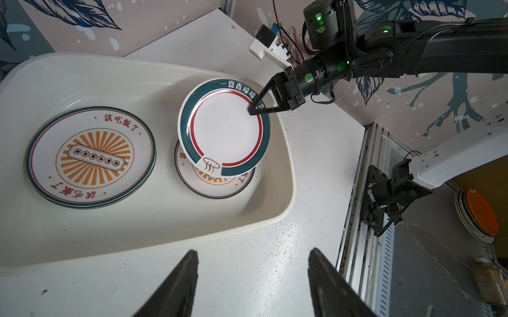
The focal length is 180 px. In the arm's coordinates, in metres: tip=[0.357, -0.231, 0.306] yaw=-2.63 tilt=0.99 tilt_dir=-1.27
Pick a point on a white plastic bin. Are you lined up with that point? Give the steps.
White plastic bin: at (288, 164)
Spot straight below the gripper: (202, 258)
Error right in the picture ≈ 0.153 m
Error up in the picture ≈ 0.164 m
Picture right, in the arm's axes = (cos(yaw), sin(yaw)) = (cos(-2.63), sin(-2.63)) = (-0.872, -0.490)
Picture up, in the arm's axes = (-sin(yaw), cos(yaw)) = (0.490, -0.872)
Move = error right * picture right + error up * picture up = 0.153 * (-0.872, -0.490) + 0.164 * (0.490, -0.872) = (-0.053, -0.218) m
New position = tip + move = (0.357, -0.231) + (-0.053, -0.218) = (0.304, -0.449) m
Distance to move = sqrt((-0.053)^2 + (-0.218)^2) = 0.224 m
Lined up (within 0.02 m)? 0.224 >= 0.02, so no
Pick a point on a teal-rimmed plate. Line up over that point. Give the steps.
Teal-rimmed plate: at (223, 129)
Spot straight below the gripper: (202, 258)
Error right in the picture ≈ 0.007 m
Error up in the picture ≈ 0.211 m
Picture right, in the arm's axes = (cos(yaw), sin(yaw)) = (cos(-2.63), sin(-2.63)) = (-0.872, -0.490)
Picture up, in the arm's axes = (-sin(yaw), cos(yaw)) = (0.490, -0.872)
Move = error right * picture right + error up * picture up = 0.007 * (-0.872, -0.490) + 0.211 * (0.490, -0.872) = (0.097, -0.187) m
New position = tip + move = (0.357, -0.231) + (0.097, -0.187) = (0.454, -0.418) m
Distance to move = sqrt(0.097^2 + (-0.187)^2) = 0.211 m
Already lined up (within 0.02 m)? 0.211 >= 0.02, so no
